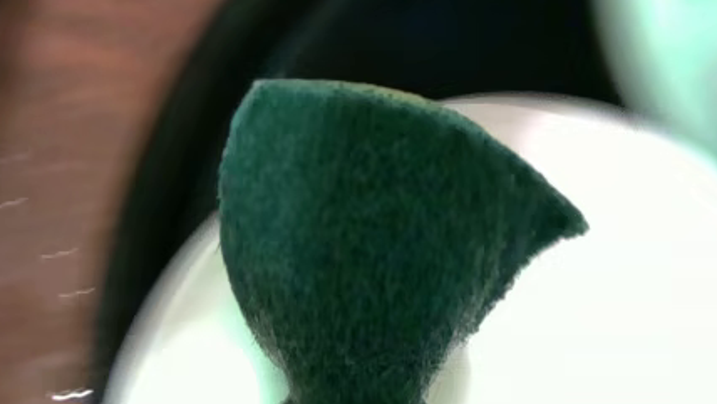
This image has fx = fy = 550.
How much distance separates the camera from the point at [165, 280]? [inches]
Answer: 6 in
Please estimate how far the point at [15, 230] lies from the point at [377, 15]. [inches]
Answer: 4 in
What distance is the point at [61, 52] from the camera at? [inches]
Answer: 6 in
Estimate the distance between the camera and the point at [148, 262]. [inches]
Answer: 6 in
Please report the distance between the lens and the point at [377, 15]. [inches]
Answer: 6 in
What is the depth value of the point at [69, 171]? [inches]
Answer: 6 in
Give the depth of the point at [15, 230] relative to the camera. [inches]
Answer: 6 in
